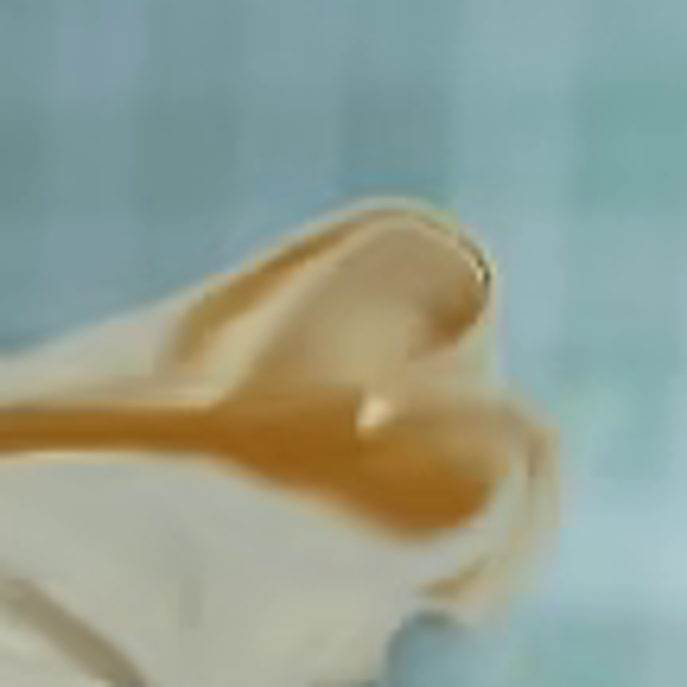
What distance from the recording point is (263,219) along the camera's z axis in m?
0.49

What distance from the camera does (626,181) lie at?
45.3 centimetres

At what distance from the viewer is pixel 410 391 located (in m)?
0.47

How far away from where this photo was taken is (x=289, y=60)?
49.2cm

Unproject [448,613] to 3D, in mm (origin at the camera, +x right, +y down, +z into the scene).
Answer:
(34, 87, 467)

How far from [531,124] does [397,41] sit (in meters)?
0.05

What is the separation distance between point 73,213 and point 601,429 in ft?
0.66

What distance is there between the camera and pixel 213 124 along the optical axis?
0.50 m

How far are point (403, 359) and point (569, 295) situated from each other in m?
0.06

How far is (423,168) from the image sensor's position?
475 millimetres

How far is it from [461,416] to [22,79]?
0.20m

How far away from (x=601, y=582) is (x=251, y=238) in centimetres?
16.1

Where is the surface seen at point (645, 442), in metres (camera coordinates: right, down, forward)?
(0.091, 0.030, 0.452)

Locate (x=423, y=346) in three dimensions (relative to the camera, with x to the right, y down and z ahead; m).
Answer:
(0.025, 0.001, 0.473)

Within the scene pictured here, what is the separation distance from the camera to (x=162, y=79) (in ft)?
1.67

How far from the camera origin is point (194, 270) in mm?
503

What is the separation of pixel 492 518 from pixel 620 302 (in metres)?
0.08

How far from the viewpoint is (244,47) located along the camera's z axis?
49.8 cm
